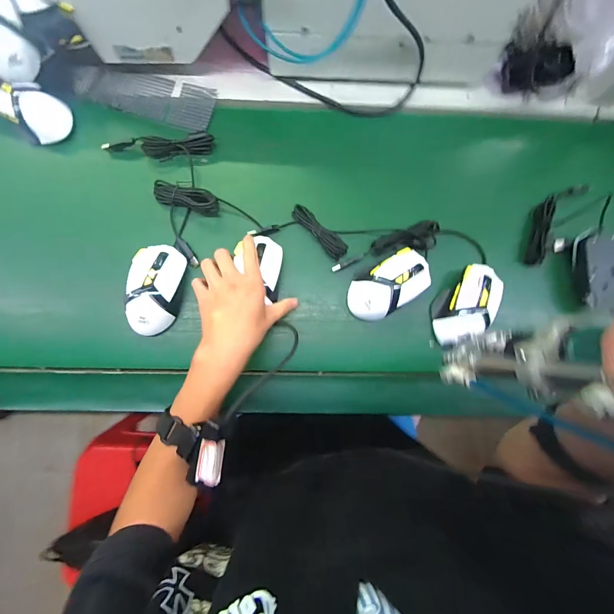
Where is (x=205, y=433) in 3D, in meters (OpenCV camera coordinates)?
(-0.098, 0.122, 0.293)

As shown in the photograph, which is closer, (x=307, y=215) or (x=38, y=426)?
(x=307, y=215)

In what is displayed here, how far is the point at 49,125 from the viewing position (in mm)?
440

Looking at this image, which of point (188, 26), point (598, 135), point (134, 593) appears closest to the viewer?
point (134, 593)

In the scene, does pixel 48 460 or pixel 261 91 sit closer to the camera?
pixel 261 91

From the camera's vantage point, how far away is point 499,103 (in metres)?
0.493

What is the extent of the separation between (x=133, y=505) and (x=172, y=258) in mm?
292

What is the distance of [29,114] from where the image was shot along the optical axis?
0.425 metres

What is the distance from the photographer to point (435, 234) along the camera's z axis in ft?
1.433

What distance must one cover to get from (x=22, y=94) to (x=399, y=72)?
0.533 m

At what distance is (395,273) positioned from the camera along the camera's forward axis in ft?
1.308

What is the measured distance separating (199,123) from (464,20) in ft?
1.269

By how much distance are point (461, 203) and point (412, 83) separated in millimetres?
418

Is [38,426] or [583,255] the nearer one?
[583,255]

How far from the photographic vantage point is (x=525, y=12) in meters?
0.377

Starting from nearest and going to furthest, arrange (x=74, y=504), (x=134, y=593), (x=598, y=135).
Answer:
1. (x=134, y=593)
2. (x=598, y=135)
3. (x=74, y=504)

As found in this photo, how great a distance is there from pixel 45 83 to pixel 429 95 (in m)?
0.580

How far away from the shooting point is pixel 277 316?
40.2 cm

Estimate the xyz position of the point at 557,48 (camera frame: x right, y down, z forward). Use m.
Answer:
(0.398, -0.410, 0.480)

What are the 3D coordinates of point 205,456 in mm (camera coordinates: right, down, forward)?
(-97, 144, 291)

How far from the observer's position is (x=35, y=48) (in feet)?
1.363

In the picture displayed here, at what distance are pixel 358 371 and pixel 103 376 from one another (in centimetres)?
34.5

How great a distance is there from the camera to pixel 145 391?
40.4 centimetres
